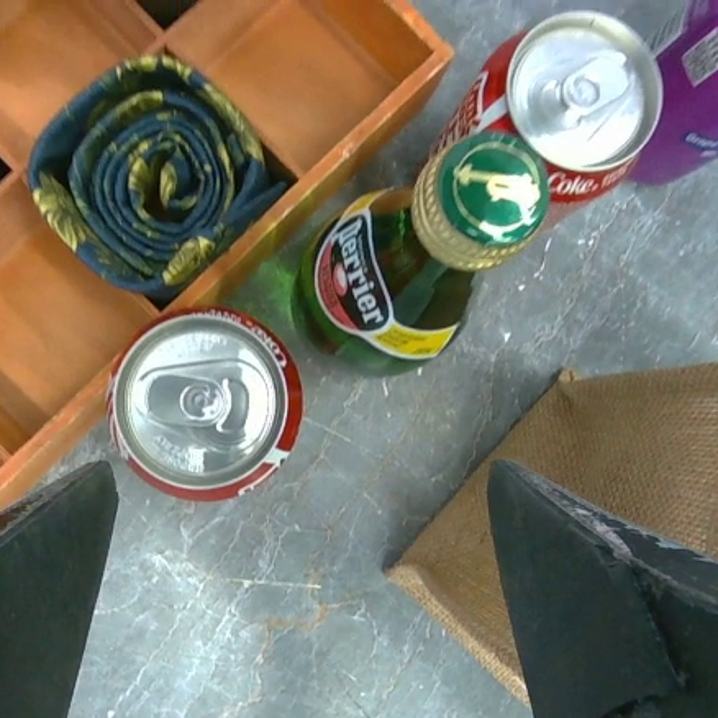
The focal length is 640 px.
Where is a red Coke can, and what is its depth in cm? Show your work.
Position in the image: (572, 86)
Opposite edges: (488, 62), (635, 158)
Apparent span = √((635 - 488)² + (158 - 62)²) = 176 px
True span ≈ 6.0 cm
Depth = focal length · true span / apparent span = 640 · 6.0 / 176 = 21.8 cm
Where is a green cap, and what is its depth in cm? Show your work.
Position in the image: (482, 195)
Opposite edges: (423, 243), (538, 157)
Apparent span = √((538 - 423)² + (243 - 157)²) = 144 px
True span ≈ 3.0 cm
Depth = focal length · true span / apparent span = 640 · 3.0 / 144 = 13.3 cm
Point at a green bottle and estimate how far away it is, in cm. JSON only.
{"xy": [384, 287], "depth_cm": 18.1}
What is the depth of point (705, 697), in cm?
6.8
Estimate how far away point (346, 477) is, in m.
0.32
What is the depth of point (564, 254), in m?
0.33
